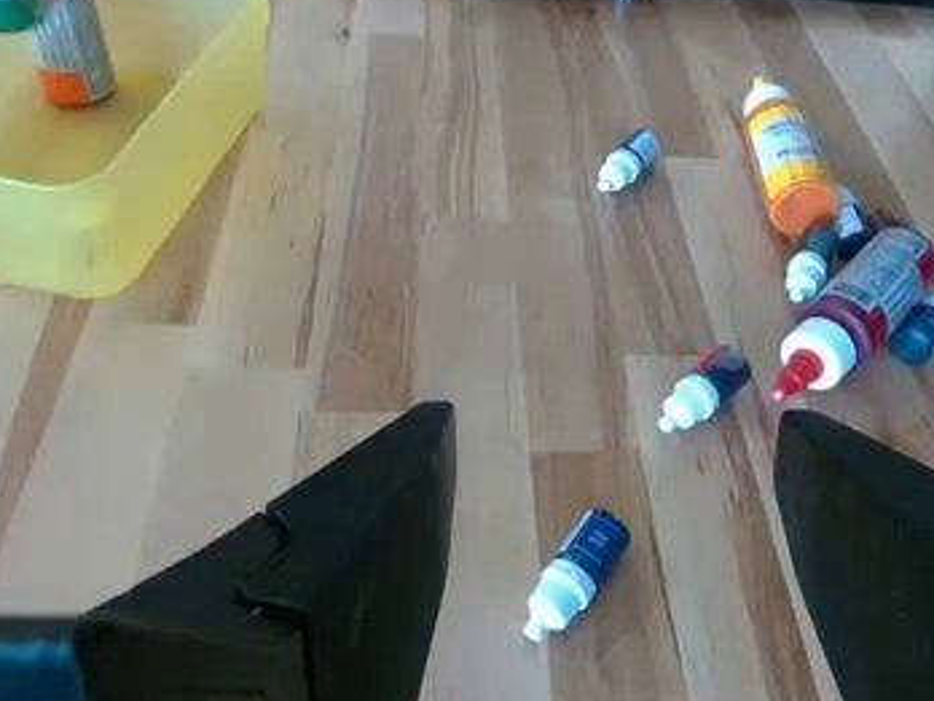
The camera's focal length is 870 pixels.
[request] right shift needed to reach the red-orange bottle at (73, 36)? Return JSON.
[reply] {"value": false}
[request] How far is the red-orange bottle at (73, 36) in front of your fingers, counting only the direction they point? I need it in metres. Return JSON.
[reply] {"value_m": 0.351}
